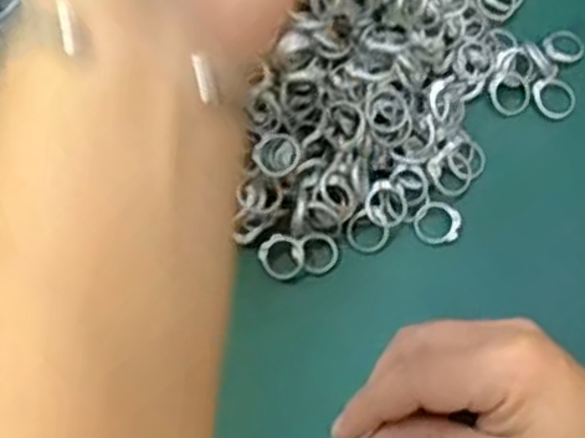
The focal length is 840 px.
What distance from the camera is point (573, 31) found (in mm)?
435

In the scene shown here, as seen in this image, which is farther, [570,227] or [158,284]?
[570,227]

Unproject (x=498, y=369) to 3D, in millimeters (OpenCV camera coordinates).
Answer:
(73, 54, 291)

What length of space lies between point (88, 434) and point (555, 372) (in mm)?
176

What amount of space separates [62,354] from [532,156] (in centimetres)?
28.5

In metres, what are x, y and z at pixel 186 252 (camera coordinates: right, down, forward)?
(-0.025, 0.008, 0.211)

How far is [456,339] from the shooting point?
312 mm

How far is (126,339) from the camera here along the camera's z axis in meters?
0.19

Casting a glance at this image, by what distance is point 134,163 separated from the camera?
0.20 m

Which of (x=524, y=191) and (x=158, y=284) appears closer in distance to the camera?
(x=158, y=284)

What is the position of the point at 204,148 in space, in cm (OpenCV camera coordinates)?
(-2.1, -1.7, 21.4)

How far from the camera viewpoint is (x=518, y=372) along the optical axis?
0.948 ft

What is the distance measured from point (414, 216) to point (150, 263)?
217 millimetres

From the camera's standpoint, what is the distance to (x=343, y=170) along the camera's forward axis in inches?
15.59

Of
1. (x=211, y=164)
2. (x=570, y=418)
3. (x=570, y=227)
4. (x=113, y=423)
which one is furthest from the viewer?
(x=570, y=227)

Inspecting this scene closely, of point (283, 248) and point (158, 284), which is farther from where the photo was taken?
point (283, 248)

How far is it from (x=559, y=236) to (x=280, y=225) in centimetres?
13.4

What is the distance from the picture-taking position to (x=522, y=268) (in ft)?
1.28

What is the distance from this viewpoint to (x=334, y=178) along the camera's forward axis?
394 mm

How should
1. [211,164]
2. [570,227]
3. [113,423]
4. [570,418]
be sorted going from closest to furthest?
[113,423]
[211,164]
[570,418]
[570,227]

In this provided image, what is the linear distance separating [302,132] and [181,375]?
224 mm

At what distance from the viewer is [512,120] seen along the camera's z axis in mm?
416
